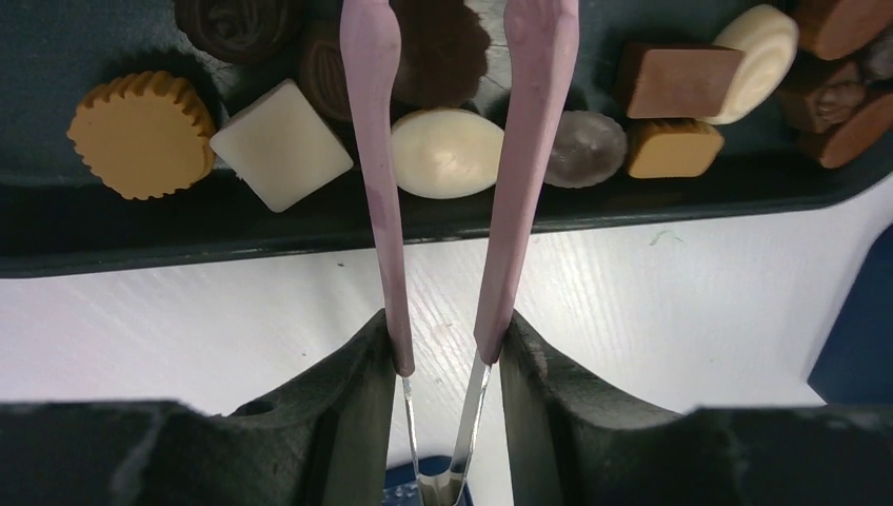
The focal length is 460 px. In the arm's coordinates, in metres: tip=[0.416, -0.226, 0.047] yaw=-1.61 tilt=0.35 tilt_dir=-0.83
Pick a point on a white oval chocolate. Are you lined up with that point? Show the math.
White oval chocolate: at (444, 139)
Going straight down, the gripper lands at: (425, 252)
Offset right in the image: about 0.003 m
Offset up in the image: about 0.053 m
Image right, in the arm's axes = (cos(yaw), sin(yaw)) = (cos(-1.61), sin(-1.61)) = (-0.039, -0.999)
Image up, in the arm's axes = (-sin(yaw), cos(yaw)) = (0.999, -0.039)
Move = offset right * image right + offset up * image up = 0.003 * (-0.039, -0.999) + 0.053 * (0.999, -0.039) = (0.053, -0.005) m
Goal = tip + move = (0.416, -0.226) + (0.053, -0.005) = (0.469, -0.231) m
Distance to move = sqrt(0.053^2 + (-0.005)^2) = 0.053 m
Lined up (within 0.02 m)? 0.053 >= 0.02, so no
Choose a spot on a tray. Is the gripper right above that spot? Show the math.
Tray: at (73, 42)
Going straight down, the gripper lands at: (425, 252)
Offset right in the image: about -0.083 m
Offset up in the image: about 0.081 m
Image right, in the arm's axes = (cos(yaw), sin(yaw)) = (cos(-1.61), sin(-1.61)) = (-0.039, -0.999)
Image up, in the arm's axes = (-sin(yaw), cos(yaw)) = (0.999, -0.039)
Move = offset right * image right + offset up * image up = -0.083 * (-0.039, -0.999) + 0.081 * (0.999, -0.039) = (0.084, 0.080) m
Goal = tip + move = (0.416, -0.226) + (0.084, 0.080) = (0.500, -0.146) m
Distance to move = sqrt(0.084^2 + 0.080^2) = 0.116 m
Lined up (within 0.02 m)? 0.116 >= 0.02, so no
